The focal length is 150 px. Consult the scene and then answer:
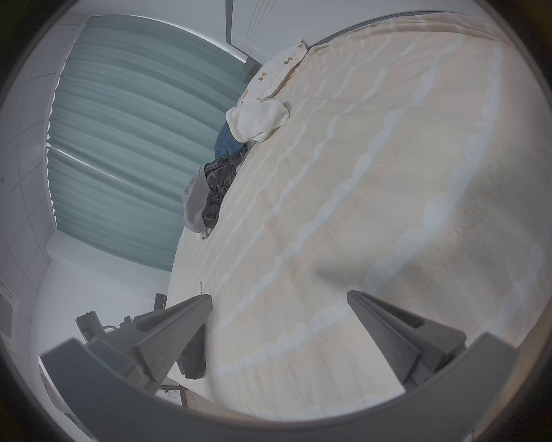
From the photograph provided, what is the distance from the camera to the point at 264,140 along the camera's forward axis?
36.9 centimetres

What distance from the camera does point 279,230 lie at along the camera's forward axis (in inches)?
7.61

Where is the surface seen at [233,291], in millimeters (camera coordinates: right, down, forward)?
(-73, 120, 236)

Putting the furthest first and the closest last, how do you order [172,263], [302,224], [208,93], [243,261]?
[172,263] → [208,93] → [243,261] → [302,224]

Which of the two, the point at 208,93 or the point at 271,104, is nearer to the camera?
the point at 271,104

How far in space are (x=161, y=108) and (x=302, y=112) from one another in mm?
1594

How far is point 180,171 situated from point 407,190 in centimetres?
186.6

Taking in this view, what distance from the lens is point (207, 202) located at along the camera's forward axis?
0.467 meters

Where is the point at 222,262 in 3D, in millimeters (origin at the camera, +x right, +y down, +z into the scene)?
(-118, 90, 313)

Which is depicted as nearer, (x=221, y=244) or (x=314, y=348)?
(x=314, y=348)

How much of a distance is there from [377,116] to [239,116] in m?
0.321

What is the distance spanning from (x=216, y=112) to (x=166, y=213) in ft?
4.551

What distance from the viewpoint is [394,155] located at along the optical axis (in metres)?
0.099

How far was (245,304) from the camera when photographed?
196mm

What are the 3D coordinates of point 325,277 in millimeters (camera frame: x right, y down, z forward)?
(43, 48, 120)

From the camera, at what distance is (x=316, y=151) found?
0.612ft

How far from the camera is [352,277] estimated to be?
0.336ft

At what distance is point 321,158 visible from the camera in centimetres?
17.4

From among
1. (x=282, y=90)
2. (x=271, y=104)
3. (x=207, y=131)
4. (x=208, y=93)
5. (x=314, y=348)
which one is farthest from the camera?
(x=207, y=131)

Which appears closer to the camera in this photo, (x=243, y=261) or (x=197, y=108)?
(x=243, y=261)

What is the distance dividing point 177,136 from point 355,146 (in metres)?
1.709

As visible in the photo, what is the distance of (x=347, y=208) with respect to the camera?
0.125 metres

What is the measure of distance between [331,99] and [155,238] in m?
2.579
